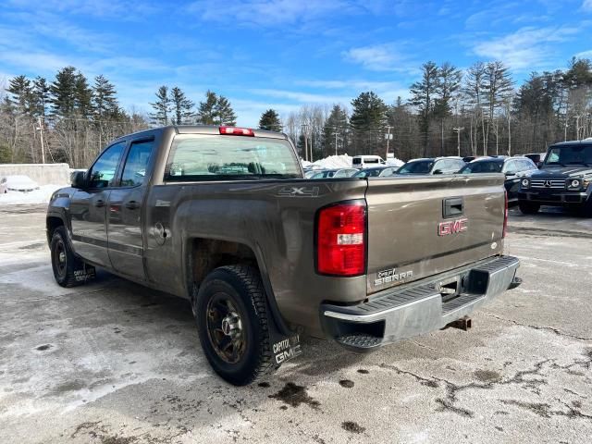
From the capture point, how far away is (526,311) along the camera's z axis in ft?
15.2

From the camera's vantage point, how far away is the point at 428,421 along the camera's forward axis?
2.67 m

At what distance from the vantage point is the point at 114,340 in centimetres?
408

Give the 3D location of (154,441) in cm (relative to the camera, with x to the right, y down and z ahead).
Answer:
(-81, 125, 253)

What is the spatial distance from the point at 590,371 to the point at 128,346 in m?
3.71

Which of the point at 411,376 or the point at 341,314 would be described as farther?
the point at 411,376

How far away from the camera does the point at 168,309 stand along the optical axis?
5027mm

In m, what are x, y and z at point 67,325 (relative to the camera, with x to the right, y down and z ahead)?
(-2.33, 1.05, 4.52)

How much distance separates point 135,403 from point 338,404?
134cm

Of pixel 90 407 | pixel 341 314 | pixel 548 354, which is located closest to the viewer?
pixel 341 314

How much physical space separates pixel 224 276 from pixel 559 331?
3.12 meters

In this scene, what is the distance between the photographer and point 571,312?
4559 mm

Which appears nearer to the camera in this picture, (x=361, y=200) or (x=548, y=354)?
(x=361, y=200)

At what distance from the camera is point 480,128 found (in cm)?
7950

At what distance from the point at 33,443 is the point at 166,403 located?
29.8 inches

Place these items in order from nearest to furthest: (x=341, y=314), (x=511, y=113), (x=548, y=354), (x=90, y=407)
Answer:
(x=341, y=314)
(x=90, y=407)
(x=548, y=354)
(x=511, y=113)

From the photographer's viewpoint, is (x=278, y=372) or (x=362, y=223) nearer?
(x=362, y=223)

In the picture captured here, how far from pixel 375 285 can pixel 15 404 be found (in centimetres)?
253

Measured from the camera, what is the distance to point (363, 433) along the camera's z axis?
8.39 feet

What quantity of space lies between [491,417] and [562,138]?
82097mm

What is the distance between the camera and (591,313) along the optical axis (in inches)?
178

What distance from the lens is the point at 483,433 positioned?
253 centimetres

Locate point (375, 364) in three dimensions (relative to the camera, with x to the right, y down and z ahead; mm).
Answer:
(618, 1117, 3475)
